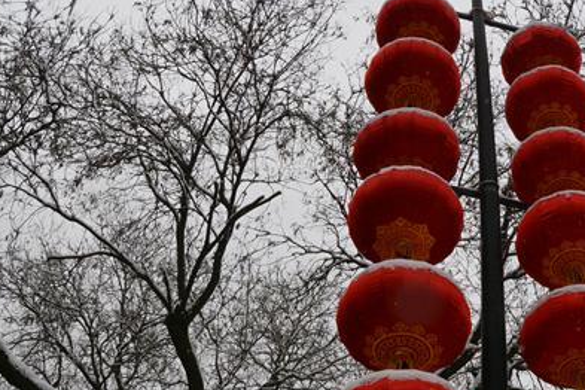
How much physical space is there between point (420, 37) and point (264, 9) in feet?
18.6

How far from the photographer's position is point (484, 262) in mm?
4080

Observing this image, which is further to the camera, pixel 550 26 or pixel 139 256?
pixel 139 256

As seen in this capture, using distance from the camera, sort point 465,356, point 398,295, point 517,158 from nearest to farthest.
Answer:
1. point 398,295
2. point 517,158
3. point 465,356

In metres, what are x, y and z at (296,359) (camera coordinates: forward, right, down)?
(11.35, 0.07, 2.50)

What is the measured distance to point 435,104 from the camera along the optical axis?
4.56 m

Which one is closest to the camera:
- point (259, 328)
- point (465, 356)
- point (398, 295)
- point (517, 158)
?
point (398, 295)

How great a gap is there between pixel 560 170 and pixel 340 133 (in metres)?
6.22

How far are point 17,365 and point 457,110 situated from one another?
606 cm

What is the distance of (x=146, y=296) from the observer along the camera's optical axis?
42.1 ft

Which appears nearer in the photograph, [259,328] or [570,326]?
[570,326]

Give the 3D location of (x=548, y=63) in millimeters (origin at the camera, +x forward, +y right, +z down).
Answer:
(4781, 1587, -808)

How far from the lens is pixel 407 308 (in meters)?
3.20

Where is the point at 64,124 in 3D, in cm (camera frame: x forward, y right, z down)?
(968, -288, -88)

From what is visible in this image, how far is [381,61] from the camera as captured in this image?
4.68 m

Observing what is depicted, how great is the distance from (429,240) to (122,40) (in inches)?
295

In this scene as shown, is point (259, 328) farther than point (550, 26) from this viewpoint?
Yes

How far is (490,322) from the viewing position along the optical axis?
12.9 feet

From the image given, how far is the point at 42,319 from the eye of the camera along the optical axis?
1164 centimetres

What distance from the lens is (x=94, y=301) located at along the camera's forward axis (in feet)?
41.3

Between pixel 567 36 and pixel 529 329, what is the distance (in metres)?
2.19

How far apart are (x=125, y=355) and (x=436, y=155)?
9.60m

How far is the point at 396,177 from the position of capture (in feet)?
12.3
